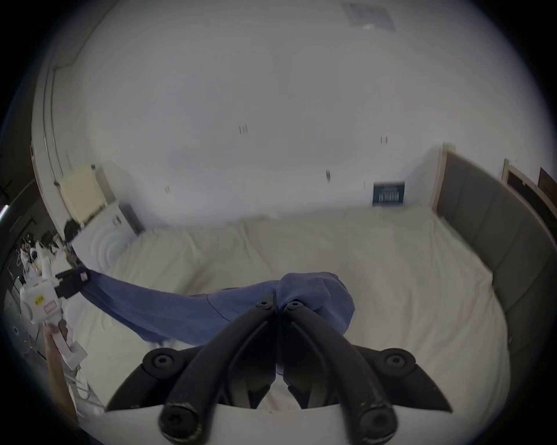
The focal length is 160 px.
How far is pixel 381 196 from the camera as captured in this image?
2.338ft

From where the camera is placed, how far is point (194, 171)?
809mm

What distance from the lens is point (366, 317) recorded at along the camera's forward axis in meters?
0.331

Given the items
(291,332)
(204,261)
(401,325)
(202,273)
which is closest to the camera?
(291,332)

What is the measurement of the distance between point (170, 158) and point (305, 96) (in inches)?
31.25

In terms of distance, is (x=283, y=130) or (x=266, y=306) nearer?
(x=266, y=306)

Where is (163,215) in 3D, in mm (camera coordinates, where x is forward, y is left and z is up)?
(1069, 879, 54)

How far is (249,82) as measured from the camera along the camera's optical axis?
521 mm

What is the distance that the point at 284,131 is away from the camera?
0.635 metres

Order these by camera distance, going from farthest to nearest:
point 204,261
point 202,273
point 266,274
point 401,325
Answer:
point 204,261 → point 202,273 → point 266,274 → point 401,325

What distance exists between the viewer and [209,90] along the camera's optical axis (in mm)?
550

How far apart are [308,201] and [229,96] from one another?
62.8 centimetres

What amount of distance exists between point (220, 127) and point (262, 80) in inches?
11.42

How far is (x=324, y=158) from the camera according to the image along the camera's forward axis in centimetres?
67.3

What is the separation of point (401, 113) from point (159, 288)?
126.7 cm

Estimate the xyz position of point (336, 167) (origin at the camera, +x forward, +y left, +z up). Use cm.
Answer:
(68.7, -25.9, 25.1)

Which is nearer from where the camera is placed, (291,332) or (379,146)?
(291,332)

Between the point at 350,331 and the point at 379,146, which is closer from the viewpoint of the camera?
the point at 350,331

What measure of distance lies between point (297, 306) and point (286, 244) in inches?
21.01

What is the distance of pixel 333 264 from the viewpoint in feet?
1.630

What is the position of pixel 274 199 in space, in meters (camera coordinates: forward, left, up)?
(0.835, 0.020, 0.117)

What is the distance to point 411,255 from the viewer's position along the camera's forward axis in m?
0.428

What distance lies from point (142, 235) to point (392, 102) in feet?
5.697
